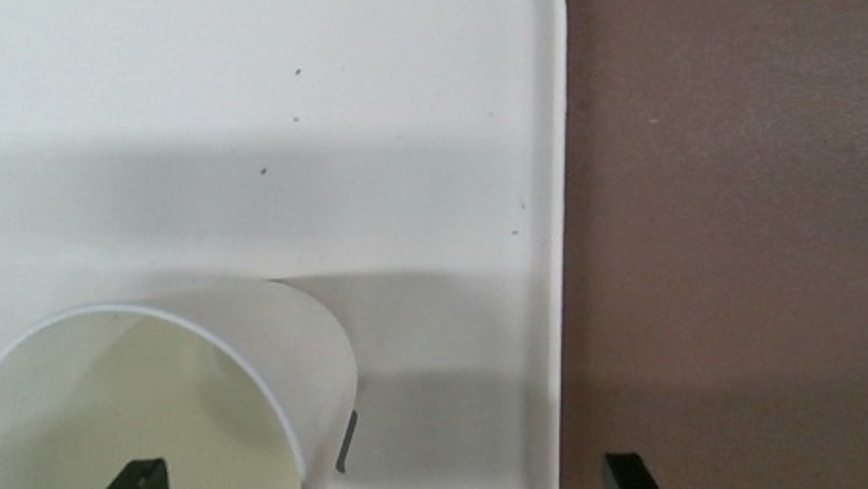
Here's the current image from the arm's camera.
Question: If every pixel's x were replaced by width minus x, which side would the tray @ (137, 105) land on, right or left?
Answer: right

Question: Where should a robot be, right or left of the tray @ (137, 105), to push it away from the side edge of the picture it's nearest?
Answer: left

